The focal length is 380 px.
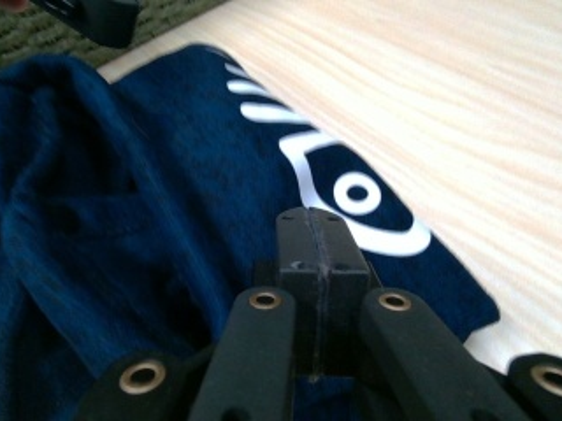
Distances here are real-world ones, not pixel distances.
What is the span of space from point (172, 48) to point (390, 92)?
18.4 cm

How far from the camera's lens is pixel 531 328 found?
0.539 ft

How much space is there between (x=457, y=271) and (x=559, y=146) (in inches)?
4.95

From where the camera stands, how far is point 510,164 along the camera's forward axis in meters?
0.214

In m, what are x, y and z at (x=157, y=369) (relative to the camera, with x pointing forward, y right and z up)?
(0.057, -0.019, -0.024)

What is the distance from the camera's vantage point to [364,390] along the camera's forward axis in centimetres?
7.4

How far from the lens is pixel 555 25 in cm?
28.2

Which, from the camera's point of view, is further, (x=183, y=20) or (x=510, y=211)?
(x=183, y=20)

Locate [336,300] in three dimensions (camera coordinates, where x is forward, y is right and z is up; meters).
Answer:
(0.078, 0.011, -0.018)

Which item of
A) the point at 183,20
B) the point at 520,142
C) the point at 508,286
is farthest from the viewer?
the point at 183,20

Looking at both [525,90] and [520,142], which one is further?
[525,90]

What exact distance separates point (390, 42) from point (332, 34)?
46 mm

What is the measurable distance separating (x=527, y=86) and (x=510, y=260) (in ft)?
0.433

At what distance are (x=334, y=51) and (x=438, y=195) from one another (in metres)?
0.147

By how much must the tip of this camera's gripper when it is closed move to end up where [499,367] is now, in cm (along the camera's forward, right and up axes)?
(4.4, 8.4, -5.7)

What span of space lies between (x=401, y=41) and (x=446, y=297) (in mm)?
219

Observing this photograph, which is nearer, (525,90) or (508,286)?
(508,286)

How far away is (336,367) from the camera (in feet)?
0.265

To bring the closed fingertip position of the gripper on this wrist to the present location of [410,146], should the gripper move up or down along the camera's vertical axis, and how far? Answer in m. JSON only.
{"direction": "up", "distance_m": 0.044}

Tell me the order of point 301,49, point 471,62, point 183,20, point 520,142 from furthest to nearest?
1. point 183,20
2. point 301,49
3. point 471,62
4. point 520,142

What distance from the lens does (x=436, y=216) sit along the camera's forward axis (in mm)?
200

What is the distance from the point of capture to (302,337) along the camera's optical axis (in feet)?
0.260

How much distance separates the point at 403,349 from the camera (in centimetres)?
5.8

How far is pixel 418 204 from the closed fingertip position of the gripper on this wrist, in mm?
115

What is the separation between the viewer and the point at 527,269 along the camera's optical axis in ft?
0.587

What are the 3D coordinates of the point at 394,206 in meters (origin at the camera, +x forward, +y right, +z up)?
(0.167, 0.049, 0.002)

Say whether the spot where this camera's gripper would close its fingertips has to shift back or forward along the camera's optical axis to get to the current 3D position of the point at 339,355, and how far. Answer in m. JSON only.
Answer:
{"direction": "back", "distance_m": 0.032}
